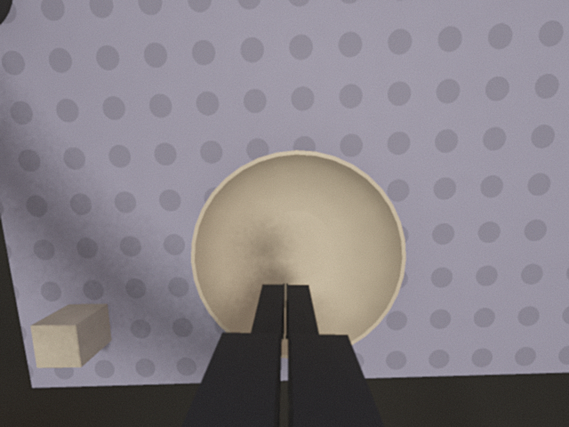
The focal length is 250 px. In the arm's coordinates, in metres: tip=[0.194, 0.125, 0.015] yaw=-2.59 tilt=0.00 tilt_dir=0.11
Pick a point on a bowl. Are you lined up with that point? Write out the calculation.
Bowl: pixel (300, 243)
Where the gripper would land: (286, 252)
Offset right in the image ≈ 0.014 m
Offset up in the image ≈ 0.009 m
Image right, in the arm's axes = (cos(yaw), sin(yaw)) = (cos(-2.59), sin(-2.59)) = (-0.852, -0.524)
Image up, in the arm's axes = (-sin(yaw), cos(yaw)) = (0.524, -0.852)
Move = offset right · image right + offset up · image up = 0.014 · (-0.852, -0.524) + 0.009 · (0.524, -0.852) = (-0.007, -0.015) m
New position = tip + move = (0.194, 0.125) + (-0.007, -0.015) = (0.187, 0.110) m
Length of the move = √((-0.007)² + (-0.015)²) = 0.017 m
Lined up (within 0.02 m)? 0.017 < 0.02, so yes
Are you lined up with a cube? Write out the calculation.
Cube: pixel (71, 335)
Where the gripper would land: (286, 252)
Offset right in the image ≈ -0.195 m
Offset up in the image ≈ -0.070 m
Image right, in the arm's axes = (cos(yaw), sin(yaw)) = (cos(-2.59), sin(-2.59)) = (-0.852, -0.524)
Image up, in the arm's axes = (-sin(yaw), cos(yaw)) = (0.524, -0.852)
Move = offset right · image right + offset up · image up = -0.195 · (-0.852, -0.524) + (-0.070) · (0.524, -0.852) = (0.129, 0.162) m
New position = tip + move = (0.194, 0.125) + (0.129, 0.162) = (0.323, 0.287) m
Length of the move = √(0.129² + 0.162²) = 0.207 m
Lined up (within 0.02 m)? 0.207 ≥ 0.02, so no
